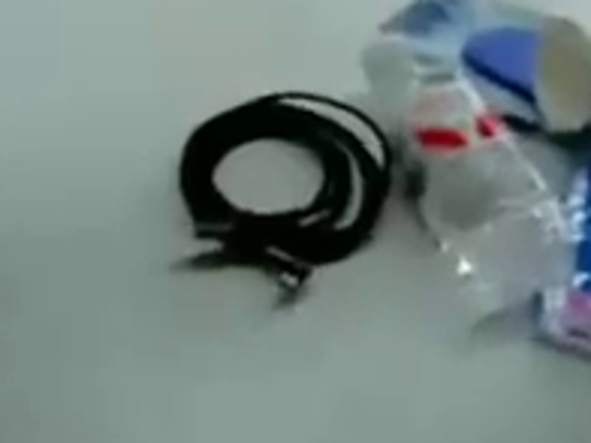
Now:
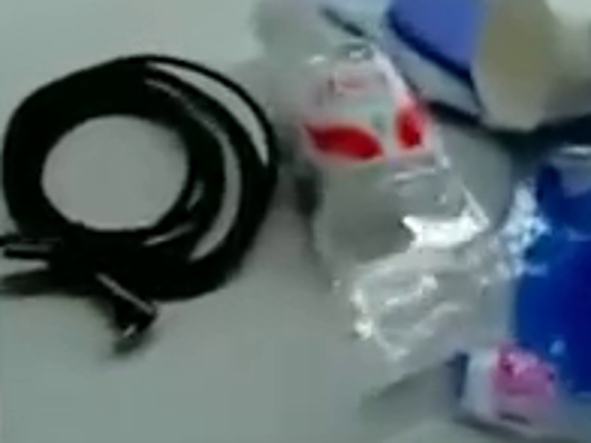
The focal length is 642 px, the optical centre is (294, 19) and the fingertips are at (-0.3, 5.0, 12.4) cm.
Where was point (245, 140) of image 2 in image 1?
[364, 151]
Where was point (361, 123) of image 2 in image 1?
[451, 125]
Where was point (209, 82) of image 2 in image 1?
[333, 110]
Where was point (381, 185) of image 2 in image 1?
[470, 174]
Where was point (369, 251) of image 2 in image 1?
[465, 222]
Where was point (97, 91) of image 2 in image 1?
[249, 122]
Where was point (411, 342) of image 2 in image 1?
[500, 285]
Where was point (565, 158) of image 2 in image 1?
out of view
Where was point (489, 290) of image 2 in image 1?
[557, 247]
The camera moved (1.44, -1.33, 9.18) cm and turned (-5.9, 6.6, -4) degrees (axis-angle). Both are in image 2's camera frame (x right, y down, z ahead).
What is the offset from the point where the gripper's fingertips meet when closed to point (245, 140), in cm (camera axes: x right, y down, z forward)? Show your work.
Match in image 1: (364, 151)
Lens distortion: small
Corrected for the turn = (364, 151) rotated by (5.9, -6.6, 4) degrees = (282, 85)
Shift in y = 85 - 140 = -55 px
Pixels from centre = 85 - 19 = 66 px
Depth = (focal length × move down - pixels from centre × move ahead) / shift = (642 × (-1.33) - 66 × 9.18) / (-55) = (-853.86 - 605.88) / (-55) = -1459.74 / (-55) = 26.5 cm
Right of the camera = (x - centre x) × depth / focal length = (245 - 294) × 26.5 / 642 = -2.0 cm
Down from the camera = (y - centre y) × depth / focal length = (140 - 19) × 26.5 / 642 = 5.0 cm
From the fingertips = (right, down, depth) - fingertips = (-2.0, 5.0, 26.5) - (-0.3, 5.0, 12.4) = (-1.7, 0.0, 14.1) cm
Would the fingertips close on that exact spot? no
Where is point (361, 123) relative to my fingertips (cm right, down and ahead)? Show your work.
Match in image 1: (451, 125)
Lens distortion: too large to triangulate
Estimated depth ≈ 22.9 cm
Right of the camera = (x - centre x) × depth / focal length = (361 - 294) × 22.9 / 642 = 2.4 cm
Down from the camera = (y - centre y) × depth / focal length = (123 - 19) × 22.9 / 642 = 3.7 cm
From the fingertips = (right, down, depth) - fingertips = (2.4, 3.7, 22.9) - (-0.3, 5.0, 12.4) = (2.7, -1.3, 10.5) cm
Would the fingertips close on that exact spot? no
